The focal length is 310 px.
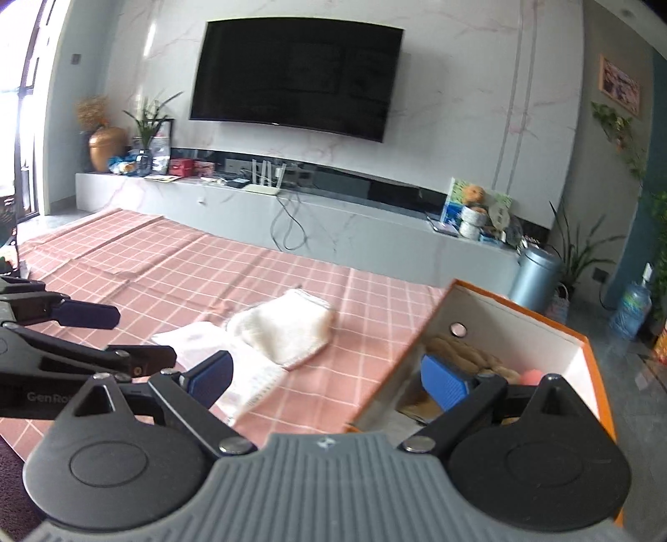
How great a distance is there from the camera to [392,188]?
1714mm

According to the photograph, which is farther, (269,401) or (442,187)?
(442,187)

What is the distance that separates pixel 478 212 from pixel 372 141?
27.63 inches

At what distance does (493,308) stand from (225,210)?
5.160 feet

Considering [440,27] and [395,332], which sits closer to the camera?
[395,332]

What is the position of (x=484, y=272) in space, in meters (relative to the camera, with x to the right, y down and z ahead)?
(0.844, -0.048, 1.544)

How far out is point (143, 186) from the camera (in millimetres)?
1668

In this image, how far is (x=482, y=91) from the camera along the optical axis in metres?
1.37

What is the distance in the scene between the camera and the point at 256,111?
1.55 m

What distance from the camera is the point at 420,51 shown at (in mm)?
1341

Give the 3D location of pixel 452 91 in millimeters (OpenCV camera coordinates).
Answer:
(694, -1057, 1409)

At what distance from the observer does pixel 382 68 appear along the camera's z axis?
1340 mm

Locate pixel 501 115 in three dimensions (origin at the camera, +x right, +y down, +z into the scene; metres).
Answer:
(0.989, -0.948, 1.403)

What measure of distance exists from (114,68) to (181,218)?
1.54 m

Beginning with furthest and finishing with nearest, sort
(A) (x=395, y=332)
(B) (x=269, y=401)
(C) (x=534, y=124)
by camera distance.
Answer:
(C) (x=534, y=124) → (A) (x=395, y=332) → (B) (x=269, y=401)

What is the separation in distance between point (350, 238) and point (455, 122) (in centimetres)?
90.3

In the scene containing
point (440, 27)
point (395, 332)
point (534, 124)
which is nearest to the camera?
point (395, 332)

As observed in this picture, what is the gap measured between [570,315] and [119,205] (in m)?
3.14

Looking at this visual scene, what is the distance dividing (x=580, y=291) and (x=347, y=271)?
6.835 ft

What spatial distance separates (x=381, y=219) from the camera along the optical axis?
5.076 feet

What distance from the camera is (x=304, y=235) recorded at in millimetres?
1640

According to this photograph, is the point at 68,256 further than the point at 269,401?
Yes

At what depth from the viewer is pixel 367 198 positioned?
176.0cm
